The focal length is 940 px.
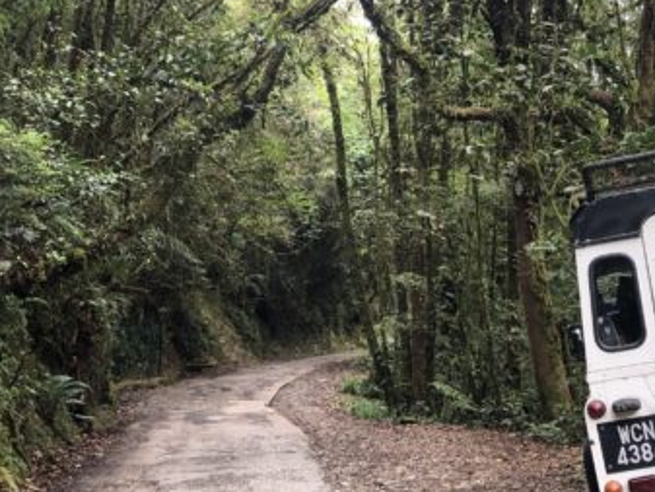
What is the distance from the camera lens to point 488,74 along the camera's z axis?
475 inches

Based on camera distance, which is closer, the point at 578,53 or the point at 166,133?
the point at 578,53

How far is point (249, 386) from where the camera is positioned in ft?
90.8

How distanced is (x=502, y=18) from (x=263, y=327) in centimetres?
2799

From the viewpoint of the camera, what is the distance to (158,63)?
15224 mm

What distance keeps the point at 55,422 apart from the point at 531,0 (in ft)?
32.3

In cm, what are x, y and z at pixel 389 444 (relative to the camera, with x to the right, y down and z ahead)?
(98, 304, 1463)

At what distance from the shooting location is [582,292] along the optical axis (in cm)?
535

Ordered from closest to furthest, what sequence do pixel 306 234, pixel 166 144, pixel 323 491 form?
pixel 323 491 < pixel 166 144 < pixel 306 234

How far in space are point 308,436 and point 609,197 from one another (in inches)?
454

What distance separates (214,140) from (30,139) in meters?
7.82

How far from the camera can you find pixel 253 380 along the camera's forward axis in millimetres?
29617

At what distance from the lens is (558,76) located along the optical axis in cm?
1147

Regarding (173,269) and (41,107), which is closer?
(41,107)

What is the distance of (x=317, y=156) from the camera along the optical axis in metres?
29.1

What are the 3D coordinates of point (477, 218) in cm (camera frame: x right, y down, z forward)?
(294, -53, 1827)

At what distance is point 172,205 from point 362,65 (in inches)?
240

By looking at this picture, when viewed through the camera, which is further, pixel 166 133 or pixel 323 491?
pixel 166 133

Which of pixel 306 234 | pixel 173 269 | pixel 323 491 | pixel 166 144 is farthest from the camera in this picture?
pixel 306 234

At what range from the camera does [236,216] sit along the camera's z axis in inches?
1031

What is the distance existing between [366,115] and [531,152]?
33.8ft

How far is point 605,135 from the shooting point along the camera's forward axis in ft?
40.1

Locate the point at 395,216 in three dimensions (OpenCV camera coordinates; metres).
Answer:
(1.28, -0.55, 17.50)
